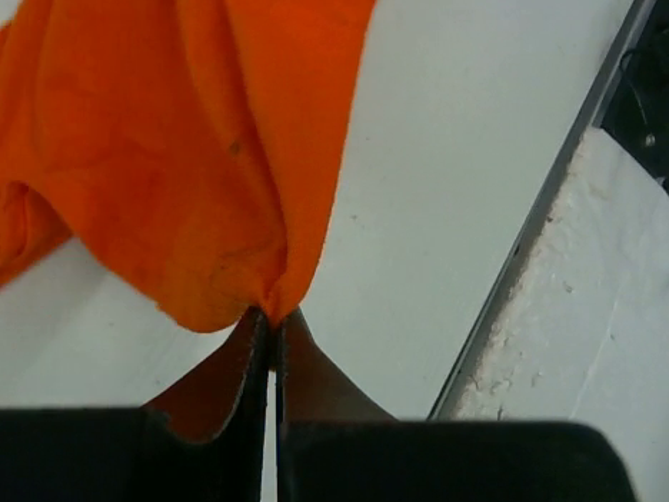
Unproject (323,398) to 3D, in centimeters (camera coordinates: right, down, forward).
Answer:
(-0.2, 2.2, 8.5)

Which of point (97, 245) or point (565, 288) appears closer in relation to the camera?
point (97, 245)

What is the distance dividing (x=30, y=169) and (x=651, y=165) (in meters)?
0.45

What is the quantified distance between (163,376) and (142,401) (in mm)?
17

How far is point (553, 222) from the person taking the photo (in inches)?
16.23

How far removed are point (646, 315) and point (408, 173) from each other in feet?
0.78

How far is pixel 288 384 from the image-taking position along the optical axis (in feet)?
0.30

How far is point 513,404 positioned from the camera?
39.1cm

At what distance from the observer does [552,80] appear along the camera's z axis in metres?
0.43

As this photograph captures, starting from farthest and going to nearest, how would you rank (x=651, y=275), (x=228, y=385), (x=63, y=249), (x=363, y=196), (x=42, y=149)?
(x=651, y=275) > (x=363, y=196) > (x=63, y=249) > (x=42, y=149) > (x=228, y=385)

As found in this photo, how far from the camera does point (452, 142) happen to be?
38.5 centimetres

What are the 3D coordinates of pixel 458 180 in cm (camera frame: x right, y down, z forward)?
(8.4, -4.8, 38.6)

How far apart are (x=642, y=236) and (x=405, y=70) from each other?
0.782 feet

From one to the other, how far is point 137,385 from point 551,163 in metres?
0.33

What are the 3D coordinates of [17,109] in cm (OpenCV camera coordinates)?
(-15.4, -6.9, 25.9)

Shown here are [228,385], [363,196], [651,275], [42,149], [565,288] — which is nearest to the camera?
[228,385]

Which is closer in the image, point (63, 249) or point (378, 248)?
point (63, 249)

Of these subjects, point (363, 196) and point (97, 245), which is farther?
point (363, 196)

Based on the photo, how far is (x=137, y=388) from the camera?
0.29 m

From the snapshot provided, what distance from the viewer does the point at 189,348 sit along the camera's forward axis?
0.999 ft

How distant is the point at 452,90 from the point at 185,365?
0.25 metres

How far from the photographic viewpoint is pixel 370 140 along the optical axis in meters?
0.36

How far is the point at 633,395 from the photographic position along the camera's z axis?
44.2 cm
